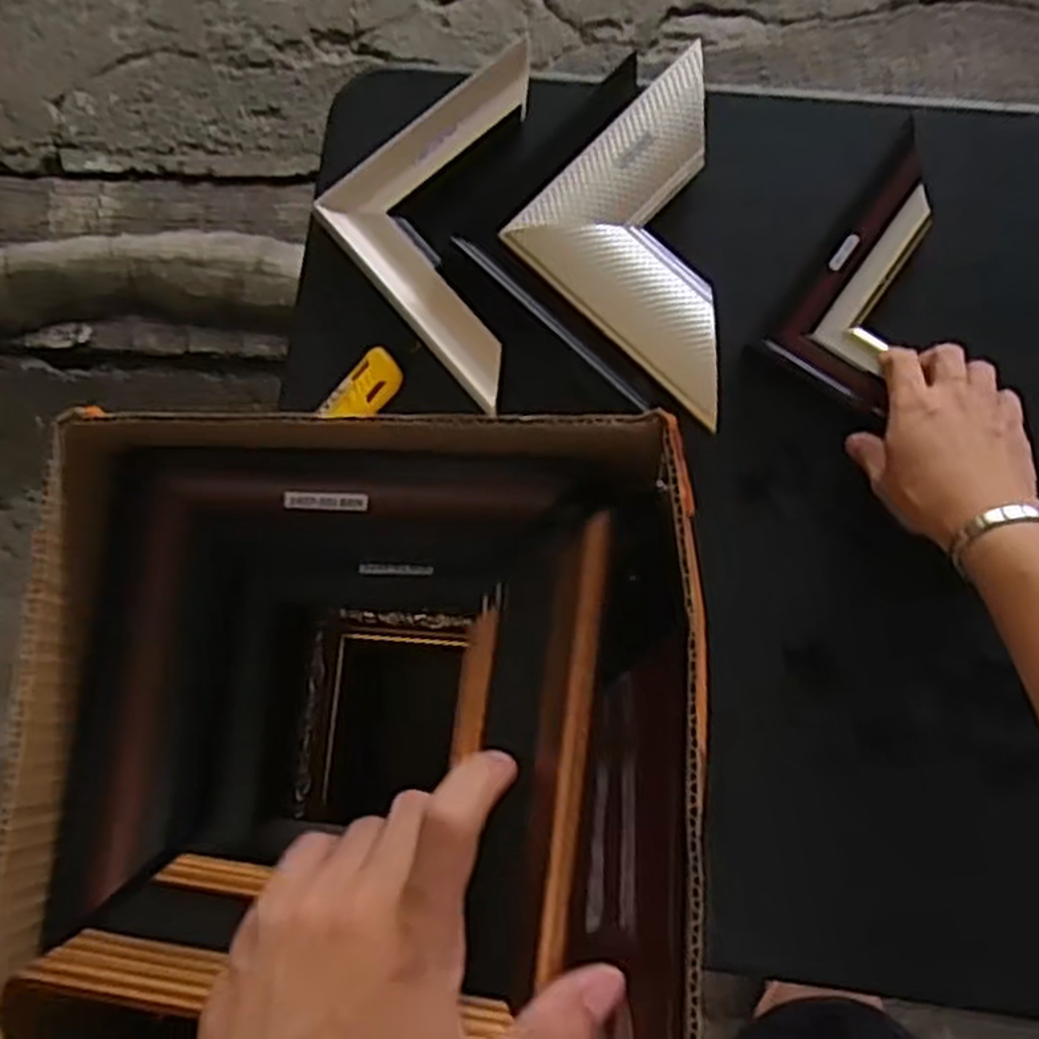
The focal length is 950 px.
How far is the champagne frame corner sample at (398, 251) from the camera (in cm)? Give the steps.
Endpoints: (517, 41), (483, 412)
Physical size: about 26.3 cm
Size in pixels = sqrt((517 - 483)^2 + (412 - 41)^2) = 373 px
Depth = focal length * physical size / size in pixels = 950 * 26.3 / 373 = 67.0 cm
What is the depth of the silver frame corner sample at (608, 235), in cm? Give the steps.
Endpoints: (694, 41), (712, 432)
Physical size: about 26.3 cm
Size in pixels = sqrt((712 - 694)^2 + (432 - 41)^2) = 391 px
Depth = focal length * physical size / size in pixels = 950 * 26.3 / 391 = 63.9 cm
